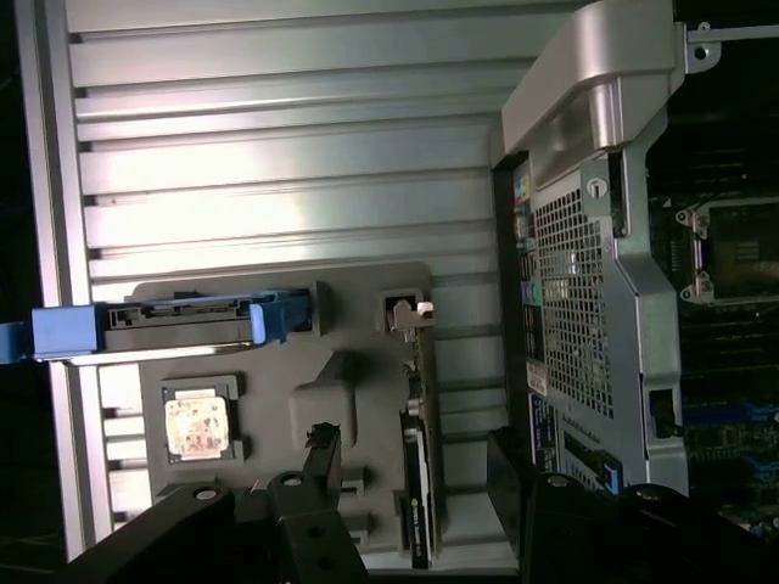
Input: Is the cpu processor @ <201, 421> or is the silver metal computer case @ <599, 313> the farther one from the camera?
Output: Measured from the camera, the farther of the cpu processor @ <201, 421> and the silver metal computer case @ <599, 313> is the cpu processor.
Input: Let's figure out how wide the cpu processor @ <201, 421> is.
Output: Edge to edge, the cpu processor @ <201, 421> spans 5.0 centimeters.
